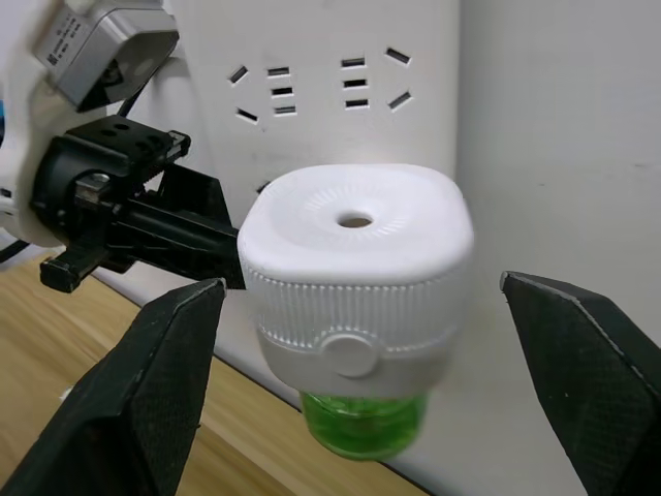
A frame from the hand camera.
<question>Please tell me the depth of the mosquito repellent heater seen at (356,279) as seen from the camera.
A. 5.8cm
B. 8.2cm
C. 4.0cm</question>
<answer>B</answer>
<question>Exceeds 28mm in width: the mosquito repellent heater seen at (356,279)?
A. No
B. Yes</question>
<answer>B</answer>
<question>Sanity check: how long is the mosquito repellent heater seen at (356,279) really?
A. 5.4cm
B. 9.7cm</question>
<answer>B</answer>
